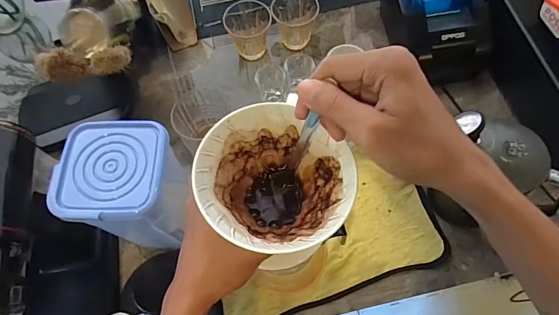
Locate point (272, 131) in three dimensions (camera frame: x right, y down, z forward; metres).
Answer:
(-0.005, -0.020, 0.302)

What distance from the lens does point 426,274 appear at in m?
0.50

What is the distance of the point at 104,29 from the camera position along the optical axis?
0.50 m

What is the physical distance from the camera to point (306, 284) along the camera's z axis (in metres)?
0.49

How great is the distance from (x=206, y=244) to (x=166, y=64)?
1.557 feet

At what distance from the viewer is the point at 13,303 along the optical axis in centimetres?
34.4

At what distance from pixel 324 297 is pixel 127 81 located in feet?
1.55

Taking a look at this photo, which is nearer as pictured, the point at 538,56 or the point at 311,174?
the point at 311,174

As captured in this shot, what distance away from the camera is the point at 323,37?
67.2 centimetres

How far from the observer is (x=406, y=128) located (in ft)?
0.75

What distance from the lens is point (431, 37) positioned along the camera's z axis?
0.57 meters

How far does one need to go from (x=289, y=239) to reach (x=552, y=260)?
169 millimetres

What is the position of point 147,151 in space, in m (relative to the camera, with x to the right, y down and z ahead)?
(-0.133, -0.005, 0.384)

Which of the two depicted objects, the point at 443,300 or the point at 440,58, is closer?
the point at 440,58

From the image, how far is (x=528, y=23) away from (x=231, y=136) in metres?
0.48

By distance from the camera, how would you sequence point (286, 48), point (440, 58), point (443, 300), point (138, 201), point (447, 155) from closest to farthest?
point (447, 155), point (138, 201), point (440, 58), point (286, 48), point (443, 300)

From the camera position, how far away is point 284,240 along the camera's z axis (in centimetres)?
26.2

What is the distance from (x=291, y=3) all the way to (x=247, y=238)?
1.661 ft

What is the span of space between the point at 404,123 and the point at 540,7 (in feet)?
1.42

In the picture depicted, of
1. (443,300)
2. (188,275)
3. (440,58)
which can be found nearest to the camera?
(188,275)

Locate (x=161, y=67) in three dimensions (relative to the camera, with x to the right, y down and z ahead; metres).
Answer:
(-0.207, -0.156, 0.675)

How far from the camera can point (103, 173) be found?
1.240 ft
